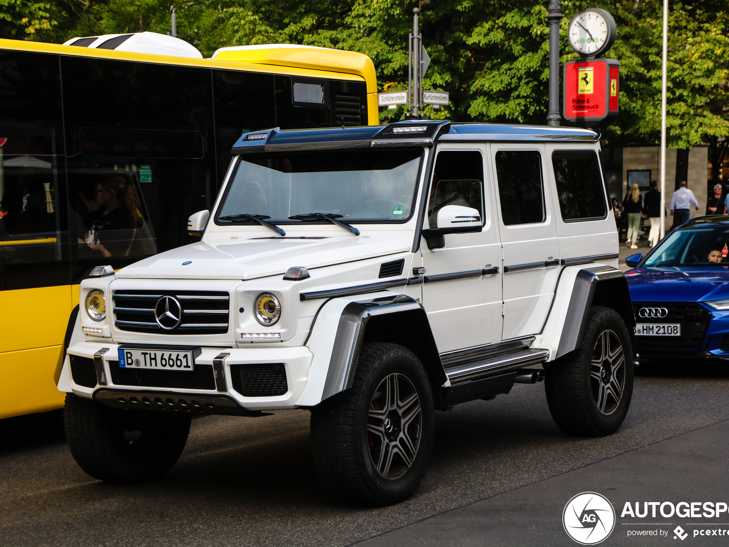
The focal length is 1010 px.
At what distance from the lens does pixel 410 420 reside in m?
5.57

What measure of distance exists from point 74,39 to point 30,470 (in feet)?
13.2

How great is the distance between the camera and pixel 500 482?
601cm

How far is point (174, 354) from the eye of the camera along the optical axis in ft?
17.0

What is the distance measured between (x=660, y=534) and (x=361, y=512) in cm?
152

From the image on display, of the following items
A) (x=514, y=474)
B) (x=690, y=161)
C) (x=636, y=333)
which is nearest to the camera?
(x=514, y=474)

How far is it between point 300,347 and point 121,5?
23.5m

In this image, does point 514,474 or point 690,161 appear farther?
point 690,161

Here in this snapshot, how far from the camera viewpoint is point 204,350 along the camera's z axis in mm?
5189

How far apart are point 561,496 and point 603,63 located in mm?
11102

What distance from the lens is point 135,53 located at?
8.00 m

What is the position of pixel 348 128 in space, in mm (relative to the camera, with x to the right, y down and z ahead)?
(-105, -923, 6452)

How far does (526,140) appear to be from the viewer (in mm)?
7033

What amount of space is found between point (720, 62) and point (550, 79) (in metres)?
13.3

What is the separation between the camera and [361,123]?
10392 mm

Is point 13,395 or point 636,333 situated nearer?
point 13,395

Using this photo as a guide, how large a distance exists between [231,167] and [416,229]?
151 centimetres

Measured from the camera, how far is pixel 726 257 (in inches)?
424

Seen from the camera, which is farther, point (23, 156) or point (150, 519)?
point (23, 156)

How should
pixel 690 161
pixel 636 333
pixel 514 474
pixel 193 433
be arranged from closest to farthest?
pixel 514 474 → pixel 193 433 → pixel 636 333 → pixel 690 161

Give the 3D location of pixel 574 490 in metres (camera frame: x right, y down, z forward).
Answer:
(1.20, 1.24, 5.79)

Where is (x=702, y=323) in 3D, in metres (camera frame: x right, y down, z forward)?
(3.20, 0.47, 9.64)

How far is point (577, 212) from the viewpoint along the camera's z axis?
753 centimetres
